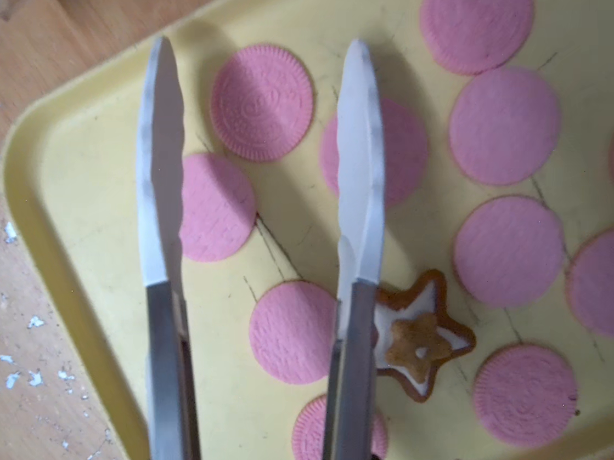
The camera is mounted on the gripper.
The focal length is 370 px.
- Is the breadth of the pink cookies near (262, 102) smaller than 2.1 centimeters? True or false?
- false
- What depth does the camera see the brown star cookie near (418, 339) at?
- I'd say 14.4 centimeters.
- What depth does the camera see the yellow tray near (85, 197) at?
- That's 16.2 centimeters.
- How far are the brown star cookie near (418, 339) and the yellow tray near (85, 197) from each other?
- That's roughly 15.0 centimeters.
